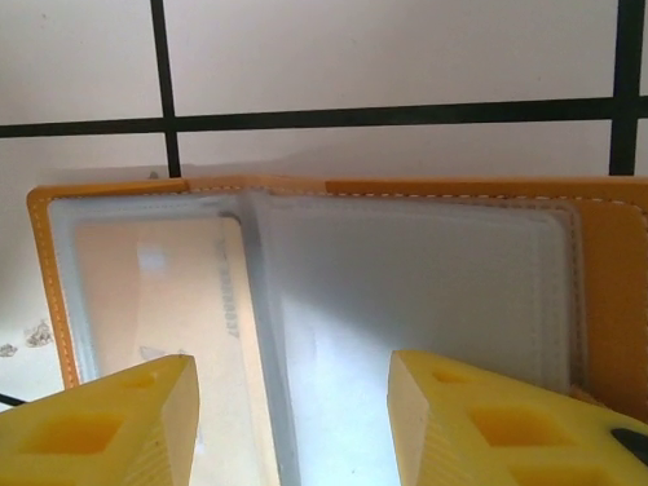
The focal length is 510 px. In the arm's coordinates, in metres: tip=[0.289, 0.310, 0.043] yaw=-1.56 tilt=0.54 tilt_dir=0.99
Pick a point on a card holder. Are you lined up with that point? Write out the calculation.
Card holder: pixel (618, 263)
Where the gripper would land: (333, 333)
Gap right in the image ≈ 0.051 m
Gap up in the image ≈ 0.021 m
Image right, in the arm's axes = (cos(yaw), sin(yaw)) = (cos(-1.56), sin(-1.56)) = (0.011, -1.000)
Image up, in the arm's axes = (-sin(yaw), cos(yaw)) = (1.000, 0.011)
Move = gap right × image right + gap up × image up = 0.051 × (0.011, -1.000) + 0.021 × (1.000, 0.011) = (0.022, -0.051) m
Goal = tip + move = (0.289, 0.310) + (0.022, -0.051) = (0.311, 0.259) m
Distance to move = √(0.022² + (-0.051)²) = 0.056 m
Lined up (within 0.02 m)? 0.056 ≥ 0.02, so no
